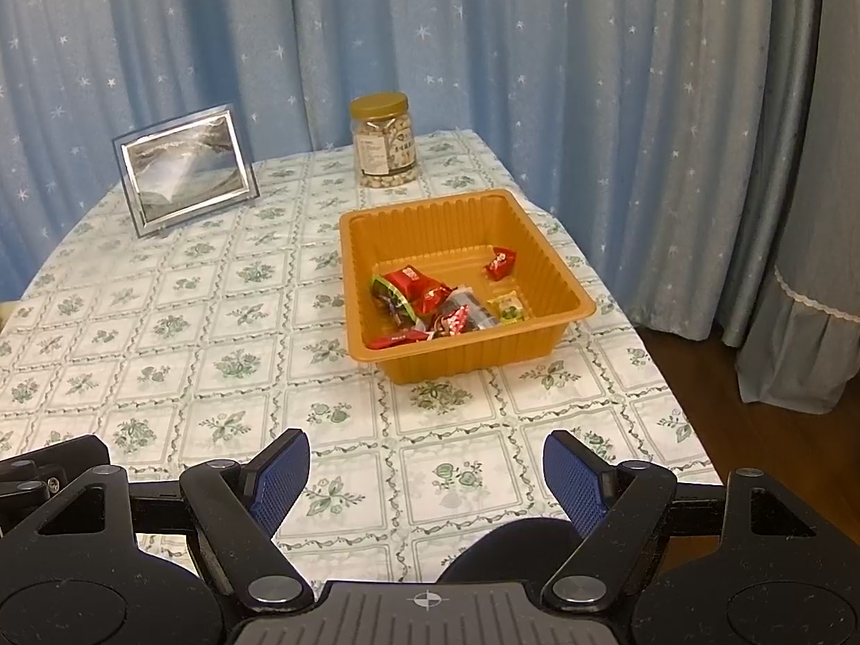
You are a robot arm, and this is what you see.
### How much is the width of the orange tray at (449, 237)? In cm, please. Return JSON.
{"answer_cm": 21.6}

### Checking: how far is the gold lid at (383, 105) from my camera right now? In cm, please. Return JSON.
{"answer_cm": 76.8}

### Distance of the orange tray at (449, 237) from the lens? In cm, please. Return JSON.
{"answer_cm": 65.0}

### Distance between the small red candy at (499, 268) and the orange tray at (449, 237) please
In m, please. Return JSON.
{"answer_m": 0.092}

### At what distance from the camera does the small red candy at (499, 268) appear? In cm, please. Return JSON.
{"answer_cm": 59.2}

